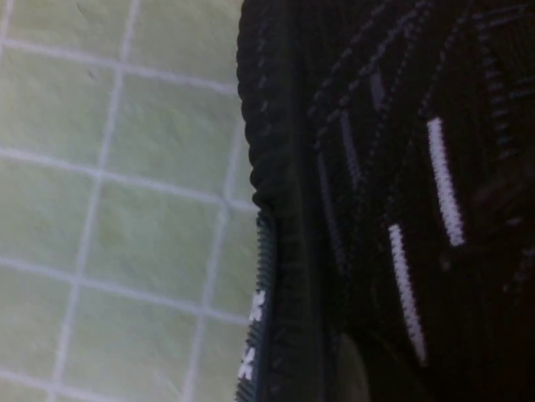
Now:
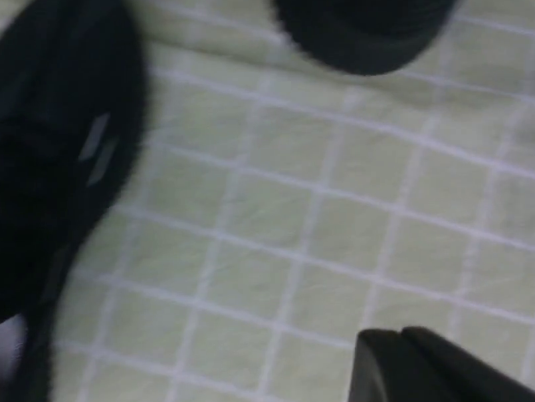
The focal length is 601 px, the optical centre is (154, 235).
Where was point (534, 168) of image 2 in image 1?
out of view
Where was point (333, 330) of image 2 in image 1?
out of view
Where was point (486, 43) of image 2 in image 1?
out of view
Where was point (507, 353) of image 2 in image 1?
out of view
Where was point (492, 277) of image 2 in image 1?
out of view
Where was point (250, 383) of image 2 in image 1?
out of view
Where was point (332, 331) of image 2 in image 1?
out of view
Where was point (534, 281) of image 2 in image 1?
out of view
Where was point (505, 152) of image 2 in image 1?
out of view
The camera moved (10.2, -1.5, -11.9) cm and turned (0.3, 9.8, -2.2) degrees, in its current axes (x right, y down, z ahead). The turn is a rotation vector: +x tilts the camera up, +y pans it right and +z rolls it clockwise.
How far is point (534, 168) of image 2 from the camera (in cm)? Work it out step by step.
Match in image 1: out of view, so can't triangulate
Depth by eye ≈ 35.3 cm
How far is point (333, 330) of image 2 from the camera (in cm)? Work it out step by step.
Match in image 1: out of view, so can't triangulate
Depth by eye ≈ 35.0 cm
